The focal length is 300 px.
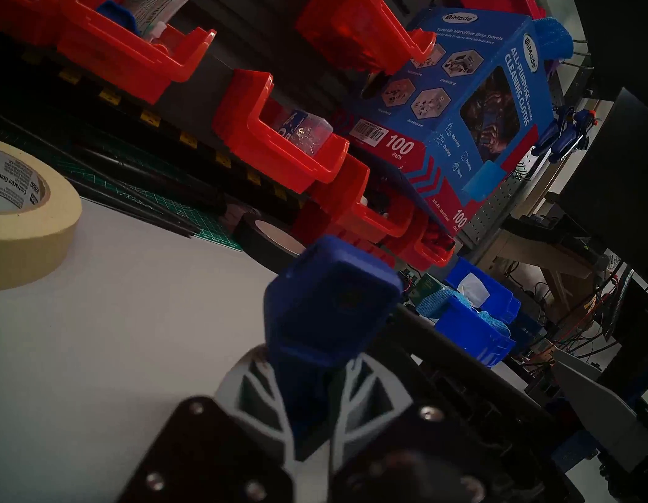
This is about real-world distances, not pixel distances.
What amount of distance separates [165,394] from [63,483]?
5.1 centimetres

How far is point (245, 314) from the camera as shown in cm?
20.2

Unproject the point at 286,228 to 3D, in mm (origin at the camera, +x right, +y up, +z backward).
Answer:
(-58, 37, -475)

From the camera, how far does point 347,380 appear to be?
8.1 centimetres

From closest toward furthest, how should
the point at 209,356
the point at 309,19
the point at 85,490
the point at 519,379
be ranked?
the point at 85,490 < the point at 209,356 < the point at 309,19 < the point at 519,379

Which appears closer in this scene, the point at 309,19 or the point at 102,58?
the point at 102,58

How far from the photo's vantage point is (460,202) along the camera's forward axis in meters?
0.394

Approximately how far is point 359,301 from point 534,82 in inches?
16.47

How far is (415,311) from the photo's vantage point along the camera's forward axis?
57.5 centimetres

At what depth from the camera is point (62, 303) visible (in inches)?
4.34

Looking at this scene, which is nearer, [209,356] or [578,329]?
[209,356]

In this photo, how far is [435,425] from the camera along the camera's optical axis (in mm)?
63

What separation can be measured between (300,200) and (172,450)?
56.2cm

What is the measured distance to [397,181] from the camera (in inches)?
13.95

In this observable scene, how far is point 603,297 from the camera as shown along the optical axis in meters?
1.347

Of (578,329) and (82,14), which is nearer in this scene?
(82,14)

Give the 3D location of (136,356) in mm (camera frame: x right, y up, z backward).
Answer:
(-78, -43, -114)

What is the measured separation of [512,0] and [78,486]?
0.651 metres

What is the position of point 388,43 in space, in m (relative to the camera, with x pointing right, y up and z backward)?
(0.067, 0.213, -0.292)

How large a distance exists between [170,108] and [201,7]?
12.8 cm

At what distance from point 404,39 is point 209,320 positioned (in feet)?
1.054

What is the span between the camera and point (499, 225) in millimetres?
865

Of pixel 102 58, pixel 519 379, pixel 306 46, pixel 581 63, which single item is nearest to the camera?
pixel 102 58
